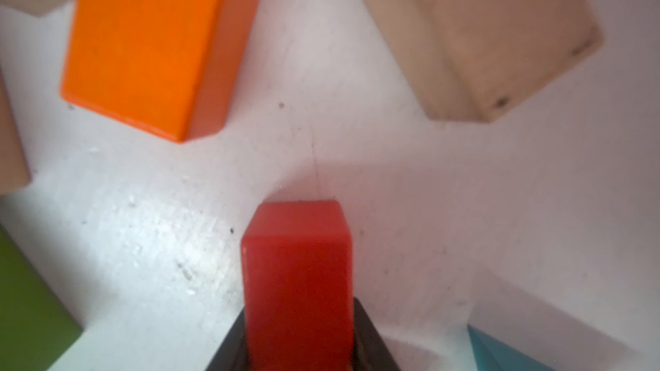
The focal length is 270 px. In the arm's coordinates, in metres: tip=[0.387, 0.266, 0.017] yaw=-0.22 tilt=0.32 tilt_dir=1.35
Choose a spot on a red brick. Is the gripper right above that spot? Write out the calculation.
Red brick: at (296, 274)
Going straight down, the gripper lands at: (308, 314)
Error right in the picture: about -0.003 m
Error up in the picture: about 0.029 m
Picture right, in the arm's axes = (cos(yaw), sin(yaw)) = (cos(-0.22), sin(-0.22)) = (0.976, -0.218)
Picture up, in the arm's axes = (-sin(yaw), cos(yaw)) = (0.218, 0.976)
Move = error right * picture right + error up * picture up = -0.003 * (0.976, -0.218) + 0.029 * (0.218, 0.976) = (0.003, 0.029) m
Target = tip + move = (0.387, 0.266) + (0.003, 0.029) = (0.390, 0.295) m
Distance to move = sqrt(0.003^2 + 0.029^2) = 0.029 m
Lined up (within 0.02 m)? 0.029 >= 0.02, so no
